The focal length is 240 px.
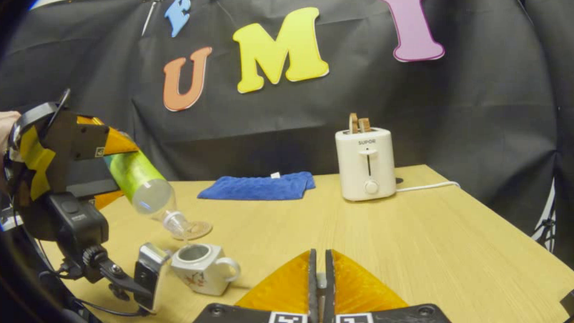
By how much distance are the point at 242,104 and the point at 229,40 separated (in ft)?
1.22

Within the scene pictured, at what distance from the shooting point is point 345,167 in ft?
1.70

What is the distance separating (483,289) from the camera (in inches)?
5.54

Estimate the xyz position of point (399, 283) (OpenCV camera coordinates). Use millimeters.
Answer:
(120, 155, 206)

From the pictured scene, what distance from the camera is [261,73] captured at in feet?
2.80

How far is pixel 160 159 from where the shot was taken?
4.004 feet

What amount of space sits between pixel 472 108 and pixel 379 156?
421mm

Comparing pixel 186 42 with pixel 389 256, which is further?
pixel 186 42

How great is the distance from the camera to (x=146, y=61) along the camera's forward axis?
4.109 feet

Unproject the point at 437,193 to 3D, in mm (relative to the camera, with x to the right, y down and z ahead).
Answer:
(343, 82, 458)

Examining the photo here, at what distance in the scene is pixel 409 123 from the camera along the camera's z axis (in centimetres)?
67.0

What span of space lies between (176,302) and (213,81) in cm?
98.0

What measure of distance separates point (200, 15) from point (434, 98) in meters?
1.24

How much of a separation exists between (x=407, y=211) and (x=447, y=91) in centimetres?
48.5

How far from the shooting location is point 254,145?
908 millimetres

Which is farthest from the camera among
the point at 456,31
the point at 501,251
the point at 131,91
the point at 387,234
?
the point at 131,91

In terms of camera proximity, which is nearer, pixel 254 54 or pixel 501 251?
pixel 501 251

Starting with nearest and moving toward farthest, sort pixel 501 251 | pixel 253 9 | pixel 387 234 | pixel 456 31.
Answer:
pixel 501 251
pixel 387 234
pixel 456 31
pixel 253 9

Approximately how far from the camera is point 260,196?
0.65 meters

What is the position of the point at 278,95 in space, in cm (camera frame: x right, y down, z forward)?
(-3.6, -27.4, 83.1)

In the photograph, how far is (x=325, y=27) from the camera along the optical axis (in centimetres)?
70.0

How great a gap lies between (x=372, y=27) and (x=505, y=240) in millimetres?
758

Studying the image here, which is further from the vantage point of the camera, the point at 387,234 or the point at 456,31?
the point at 456,31
